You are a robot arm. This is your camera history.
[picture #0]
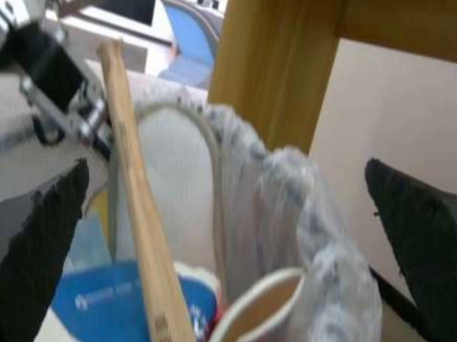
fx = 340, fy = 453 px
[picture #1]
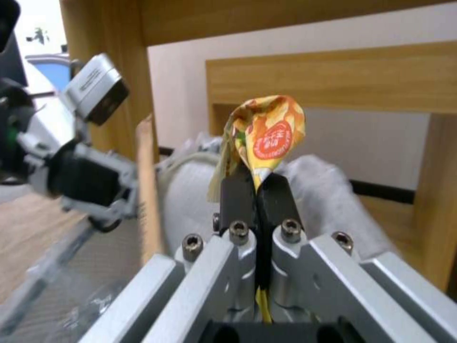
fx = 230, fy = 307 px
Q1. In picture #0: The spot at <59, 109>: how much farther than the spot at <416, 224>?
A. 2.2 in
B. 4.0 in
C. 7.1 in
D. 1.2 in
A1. B

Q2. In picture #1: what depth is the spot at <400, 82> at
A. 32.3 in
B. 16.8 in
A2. B

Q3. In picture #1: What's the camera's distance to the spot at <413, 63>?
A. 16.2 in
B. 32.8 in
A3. A

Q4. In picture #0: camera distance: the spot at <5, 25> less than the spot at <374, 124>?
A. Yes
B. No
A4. A

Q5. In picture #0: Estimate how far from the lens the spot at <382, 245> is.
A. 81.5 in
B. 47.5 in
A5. B

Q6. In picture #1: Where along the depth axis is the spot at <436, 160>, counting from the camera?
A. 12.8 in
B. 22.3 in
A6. B

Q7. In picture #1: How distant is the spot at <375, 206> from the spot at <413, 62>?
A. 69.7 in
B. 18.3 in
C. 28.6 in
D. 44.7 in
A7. B

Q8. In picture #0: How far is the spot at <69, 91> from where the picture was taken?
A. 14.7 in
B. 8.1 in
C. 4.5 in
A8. B

